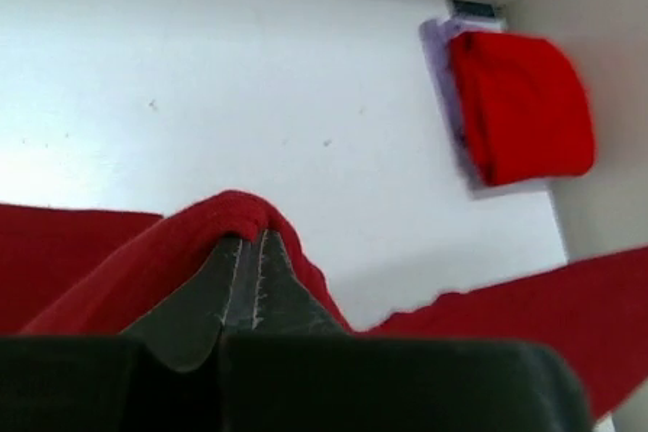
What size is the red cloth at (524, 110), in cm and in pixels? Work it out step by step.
Actual span ≈ 20.2 cm
Edge pixels: (510, 34), (537, 178)
Apparent span = √((537 − 510)² + (178 − 34)²) = 147 px
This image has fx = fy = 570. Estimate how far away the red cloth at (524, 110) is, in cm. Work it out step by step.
Depth = focal length × actual span / apparent span = 570 × 20.2 / 147 = 78.3 cm
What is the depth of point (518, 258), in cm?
77.5
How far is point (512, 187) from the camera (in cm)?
80.7
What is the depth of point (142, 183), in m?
0.537
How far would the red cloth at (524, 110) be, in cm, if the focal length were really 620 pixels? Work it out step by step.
Depth = focal length × actual span / apparent span = 620 × 20.2 / 147 = 85.2 cm
